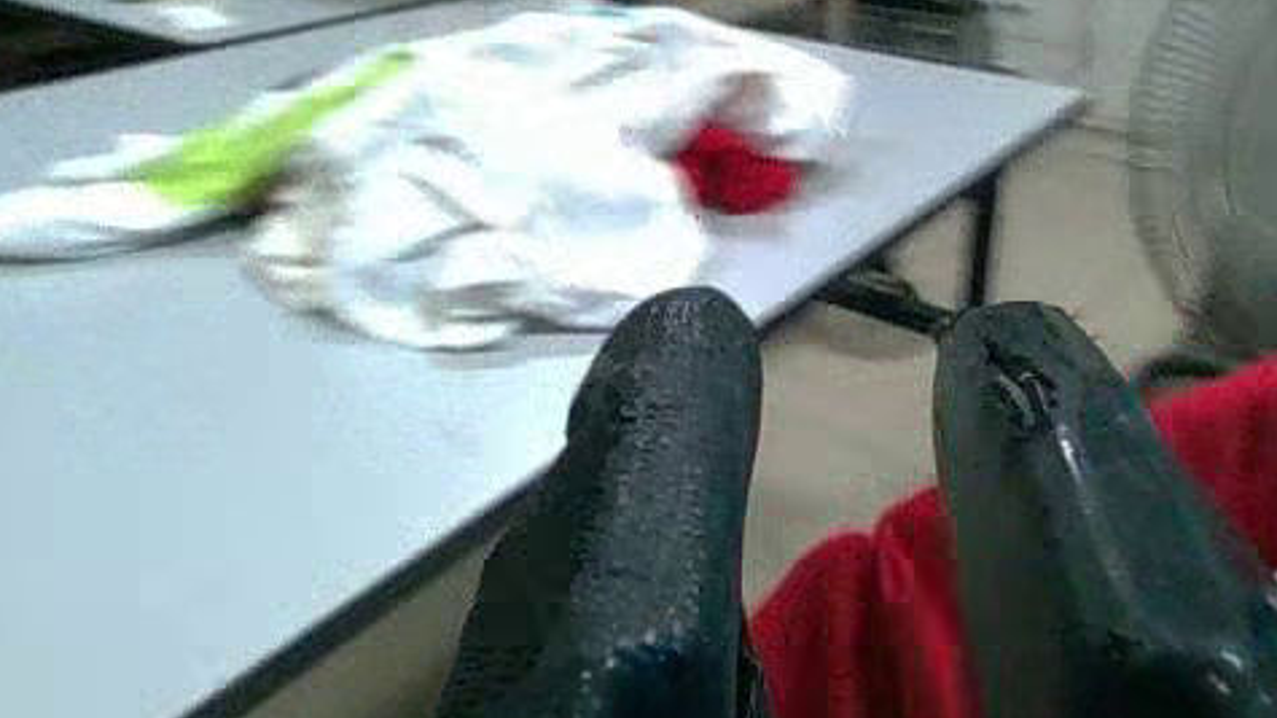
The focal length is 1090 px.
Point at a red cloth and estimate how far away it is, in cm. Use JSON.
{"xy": [732, 176], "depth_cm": 68.9}
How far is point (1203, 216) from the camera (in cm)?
92.0
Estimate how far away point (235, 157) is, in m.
0.645
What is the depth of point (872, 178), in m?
0.730
